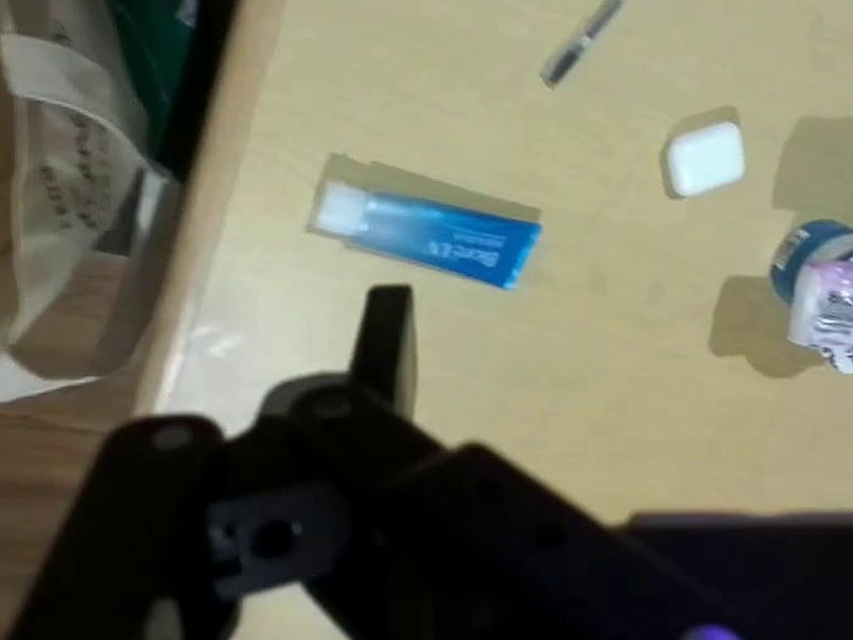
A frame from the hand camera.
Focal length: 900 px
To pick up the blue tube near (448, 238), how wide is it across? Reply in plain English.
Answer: 4.2 centimeters, roughly.
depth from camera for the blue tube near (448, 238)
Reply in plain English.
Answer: Estimated at 58.7 centimeters.
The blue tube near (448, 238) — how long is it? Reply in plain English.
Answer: Roughly 14.4 centimeters.
